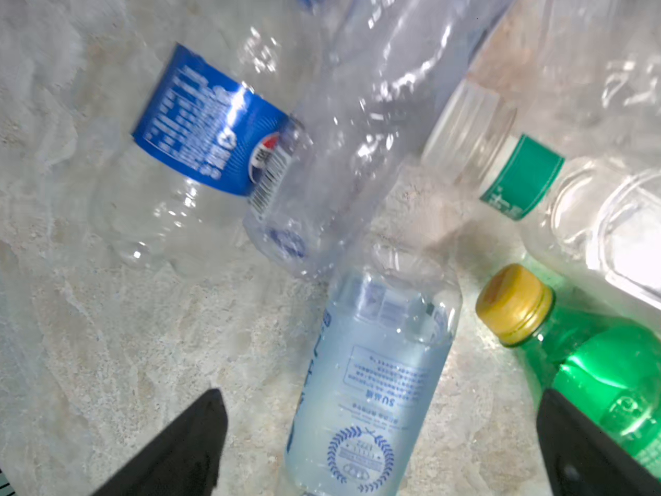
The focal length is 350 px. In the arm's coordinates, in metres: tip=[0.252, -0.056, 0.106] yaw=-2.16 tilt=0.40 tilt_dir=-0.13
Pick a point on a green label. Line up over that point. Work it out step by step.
Green label: pixel (521, 185)
Spot straight below the gripper: (398, 326)
Error right in the picture ≈ 0.047 m
Error up in the picture ≈ 0.053 m
Picture right, in the arm's axes = (cos(yaw), sin(yaw)) = (cos(-2.16), sin(-2.16)) = (-0.556, -0.831)
Picture up, in the arm's axes = (-sin(yaw), cos(yaw)) = (0.831, -0.556)
Move = error right · picture right + error up · picture up = 0.047 · (-0.556, -0.831) + 0.053 · (0.831, -0.556) = (0.018, -0.069) m
New position = tip + move = (0.252, -0.056) + (0.018, -0.069) = (0.270, -0.125) m
Length of the move = √(0.018² + (-0.069)²) = 0.071 m
Lined up before the move (within 0.02 m)? 0.071 ≥ 0.02, so no
